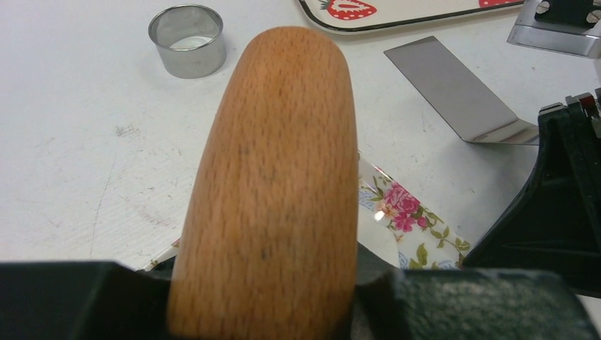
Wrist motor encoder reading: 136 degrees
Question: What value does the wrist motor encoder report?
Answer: 136 degrees

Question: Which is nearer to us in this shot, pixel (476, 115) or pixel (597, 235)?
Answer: Pixel (597, 235)

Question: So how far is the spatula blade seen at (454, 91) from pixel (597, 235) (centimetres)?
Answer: 20.2 cm

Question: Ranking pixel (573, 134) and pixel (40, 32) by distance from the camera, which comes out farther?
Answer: Pixel (40, 32)

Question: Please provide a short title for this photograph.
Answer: Wooden Handle Above a White Tabletop

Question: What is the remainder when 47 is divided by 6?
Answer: Five

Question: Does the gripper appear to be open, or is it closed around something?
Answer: Closed around a wooden object

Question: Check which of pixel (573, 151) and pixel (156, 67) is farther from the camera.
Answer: Pixel (156, 67)

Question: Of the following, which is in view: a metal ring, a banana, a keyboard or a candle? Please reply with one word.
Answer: Ring

